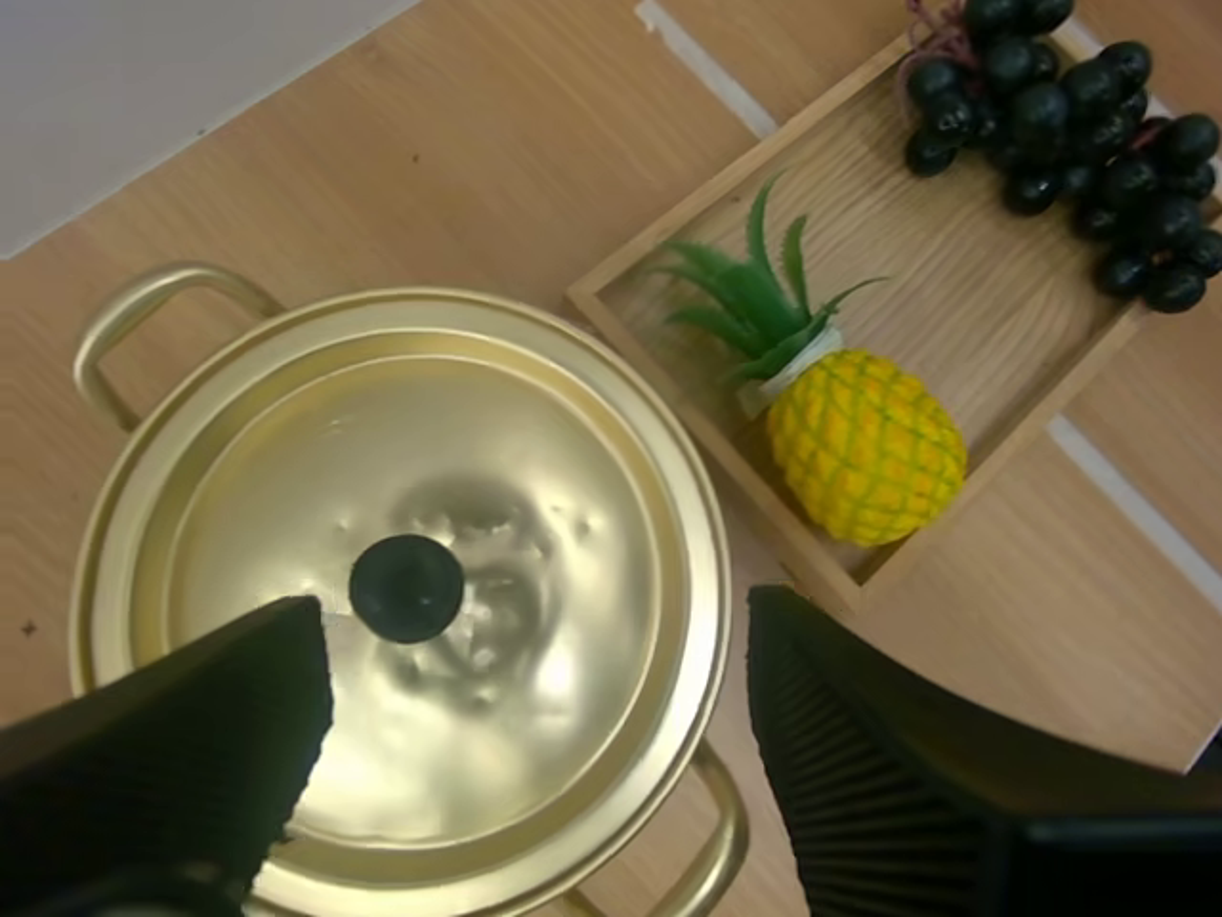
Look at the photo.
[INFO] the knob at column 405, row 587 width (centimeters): 2.9
